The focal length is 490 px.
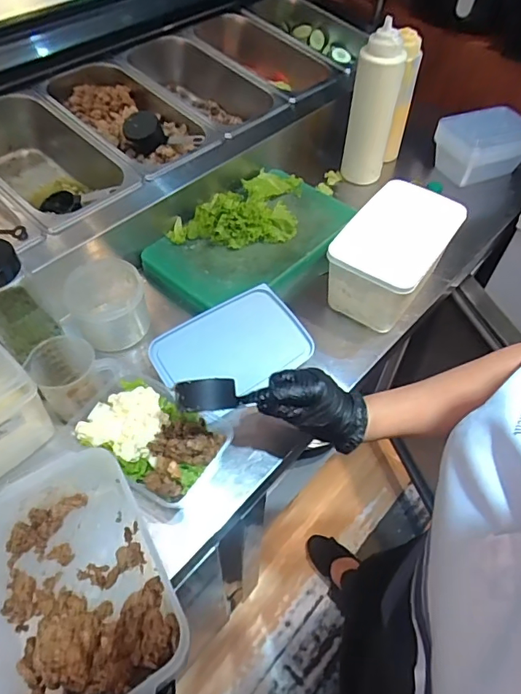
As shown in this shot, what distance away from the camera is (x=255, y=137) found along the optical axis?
2.861 feet

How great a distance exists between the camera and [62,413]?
596 millimetres

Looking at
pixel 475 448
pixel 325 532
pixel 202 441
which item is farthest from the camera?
pixel 325 532

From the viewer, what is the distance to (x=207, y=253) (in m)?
0.780

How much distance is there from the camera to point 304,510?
1324 millimetres

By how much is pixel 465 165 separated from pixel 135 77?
2.139 ft

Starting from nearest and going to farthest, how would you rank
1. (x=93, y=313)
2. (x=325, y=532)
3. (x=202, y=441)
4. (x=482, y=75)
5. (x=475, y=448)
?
1. (x=475, y=448)
2. (x=202, y=441)
3. (x=93, y=313)
4. (x=482, y=75)
5. (x=325, y=532)

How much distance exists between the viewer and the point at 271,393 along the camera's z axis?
509 mm

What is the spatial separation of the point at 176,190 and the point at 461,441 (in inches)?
25.18

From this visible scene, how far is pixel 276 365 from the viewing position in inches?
26.66

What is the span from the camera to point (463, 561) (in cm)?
24.8

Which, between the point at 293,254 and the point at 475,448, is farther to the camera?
the point at 293,254

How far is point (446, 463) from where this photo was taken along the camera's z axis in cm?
29.9

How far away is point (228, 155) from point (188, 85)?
310mm

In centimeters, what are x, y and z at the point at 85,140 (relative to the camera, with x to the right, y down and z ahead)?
(-29.4, -34.6, 81.7)

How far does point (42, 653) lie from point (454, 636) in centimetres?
29.6

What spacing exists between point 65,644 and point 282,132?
821 millimetres

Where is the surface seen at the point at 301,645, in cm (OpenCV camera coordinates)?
(9.7, 71.0, 115.8)

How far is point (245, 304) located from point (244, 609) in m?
0.857

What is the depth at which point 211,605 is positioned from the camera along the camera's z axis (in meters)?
1.130

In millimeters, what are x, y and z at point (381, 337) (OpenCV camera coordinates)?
(178, -14, 716)

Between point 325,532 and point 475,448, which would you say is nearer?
point 475,448

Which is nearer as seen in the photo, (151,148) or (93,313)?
(93,313)
